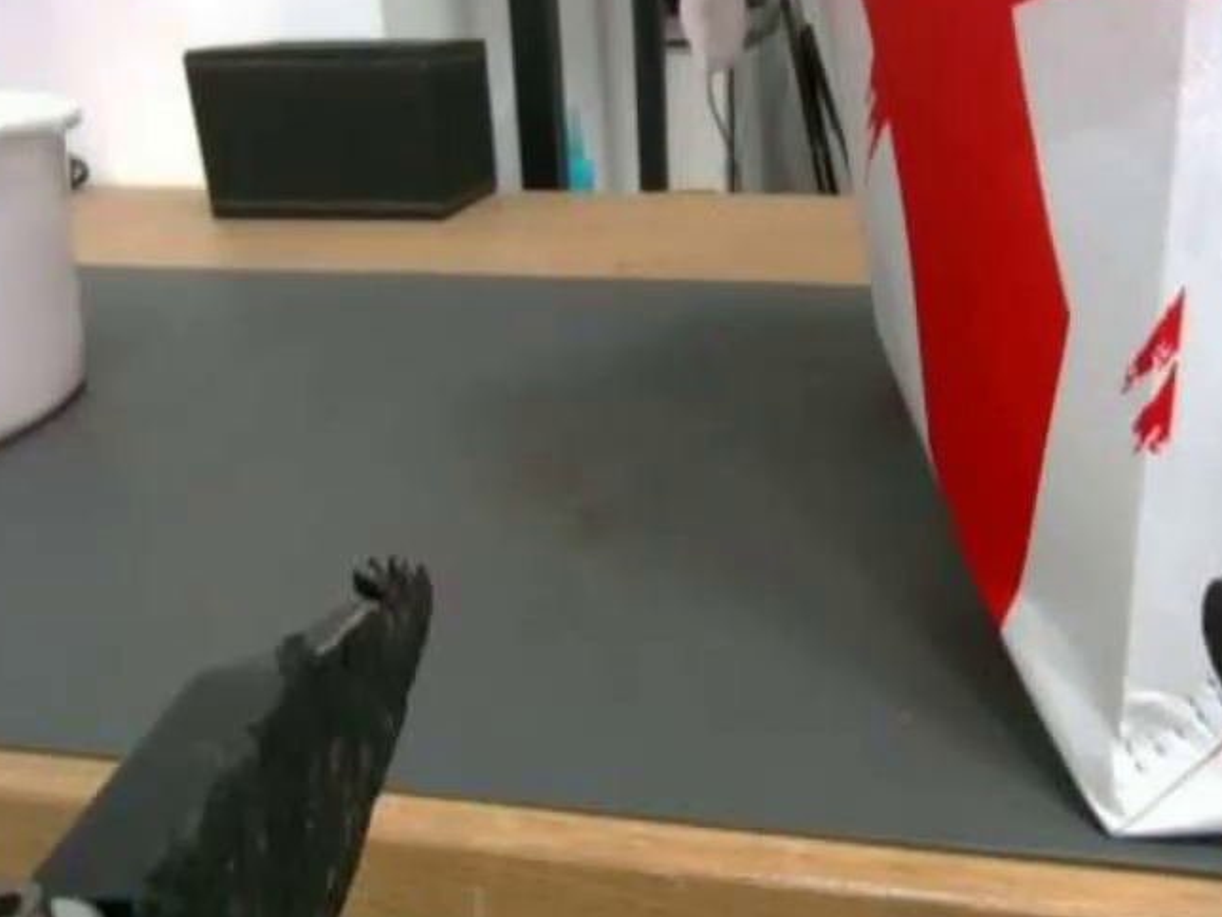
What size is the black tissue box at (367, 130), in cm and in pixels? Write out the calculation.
True size ≈ 22.8 cm
Edges: (197, 133), (489, 128)
Apparent size = √((489 − 197)² + (133 − 128)²) = 292 px
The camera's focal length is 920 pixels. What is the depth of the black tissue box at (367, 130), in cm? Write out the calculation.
Distance = focal length × true size / apparent size = 920 × 22.8 / 292 = 71.8 cm
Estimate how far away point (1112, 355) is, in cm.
19.3
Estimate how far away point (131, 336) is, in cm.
50.7
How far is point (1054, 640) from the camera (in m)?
0.23
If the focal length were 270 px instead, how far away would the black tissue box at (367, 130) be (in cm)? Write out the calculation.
Distance = focal length × true size / apparent size = 270 × 22.8 / 292 = 21.1 cm
